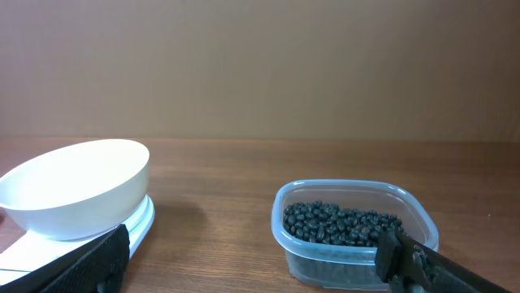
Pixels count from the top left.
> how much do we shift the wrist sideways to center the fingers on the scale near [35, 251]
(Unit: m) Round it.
0.27 metres left to line up with the scale.
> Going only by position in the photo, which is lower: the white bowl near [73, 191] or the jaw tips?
The jaw tips are lower in the photo.
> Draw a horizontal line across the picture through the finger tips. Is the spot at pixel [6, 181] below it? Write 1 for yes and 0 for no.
0.
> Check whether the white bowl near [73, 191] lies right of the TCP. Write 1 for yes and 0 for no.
0
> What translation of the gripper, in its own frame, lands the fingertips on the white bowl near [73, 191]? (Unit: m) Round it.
Move the gripper 0.26 metres left, 0.14 metres down and 0.24 metres forward.
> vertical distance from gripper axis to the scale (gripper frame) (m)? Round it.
Just 0.17 metres down.
